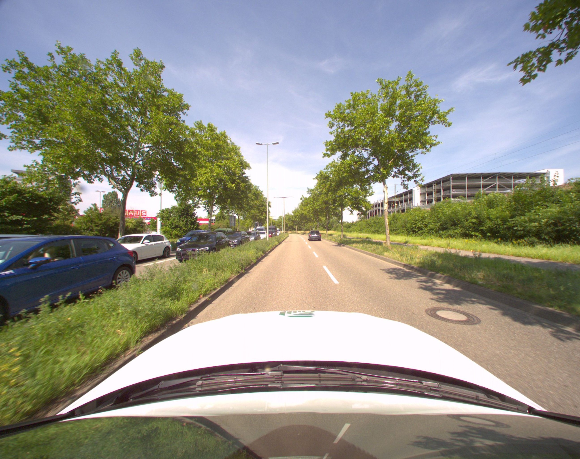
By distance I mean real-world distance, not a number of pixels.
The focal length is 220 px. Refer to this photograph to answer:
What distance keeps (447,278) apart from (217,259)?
6752 mm

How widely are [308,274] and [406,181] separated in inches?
502

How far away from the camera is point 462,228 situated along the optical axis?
74.4 ft

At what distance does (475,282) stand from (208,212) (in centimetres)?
3290

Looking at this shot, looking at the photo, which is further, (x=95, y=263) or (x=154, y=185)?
(x=154, y=185)

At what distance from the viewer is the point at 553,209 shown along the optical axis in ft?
45.3

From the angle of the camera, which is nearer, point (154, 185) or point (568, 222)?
point (568, 222)

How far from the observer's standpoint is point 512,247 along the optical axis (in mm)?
12566

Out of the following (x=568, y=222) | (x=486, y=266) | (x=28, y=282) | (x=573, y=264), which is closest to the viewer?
(x=28, y=282)

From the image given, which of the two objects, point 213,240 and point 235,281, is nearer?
point 235,281

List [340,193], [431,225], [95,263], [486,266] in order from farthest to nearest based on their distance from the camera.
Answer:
[431,225]
[340,193]
[486,266]
[95,263]

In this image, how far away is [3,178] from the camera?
15.0 m

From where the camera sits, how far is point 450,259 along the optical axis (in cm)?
936

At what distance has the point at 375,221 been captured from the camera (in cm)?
5218

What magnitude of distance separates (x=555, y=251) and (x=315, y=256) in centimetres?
1155

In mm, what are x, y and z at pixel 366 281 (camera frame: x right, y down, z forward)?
(2152, 1565, 6465)

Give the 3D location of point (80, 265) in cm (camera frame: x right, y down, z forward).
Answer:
(-440, 75, 447)

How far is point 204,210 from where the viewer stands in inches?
1278

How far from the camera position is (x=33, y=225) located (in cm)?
1486

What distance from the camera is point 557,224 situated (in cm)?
1364

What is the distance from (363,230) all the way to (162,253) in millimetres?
49860

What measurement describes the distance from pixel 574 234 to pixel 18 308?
2259cm

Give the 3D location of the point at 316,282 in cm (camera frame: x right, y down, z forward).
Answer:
(67, 160, 655)
